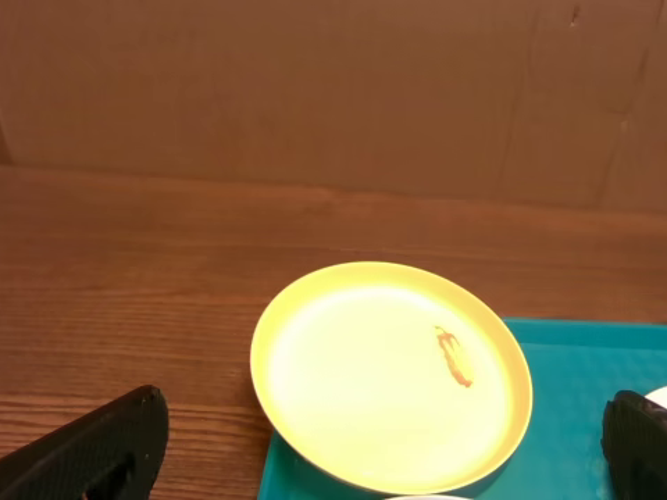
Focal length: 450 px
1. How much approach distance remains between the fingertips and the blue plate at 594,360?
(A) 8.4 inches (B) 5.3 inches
A
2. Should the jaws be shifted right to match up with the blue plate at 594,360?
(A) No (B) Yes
B
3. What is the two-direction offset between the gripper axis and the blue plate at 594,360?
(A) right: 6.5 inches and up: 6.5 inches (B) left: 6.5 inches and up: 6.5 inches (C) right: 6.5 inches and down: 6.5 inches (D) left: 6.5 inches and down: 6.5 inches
C
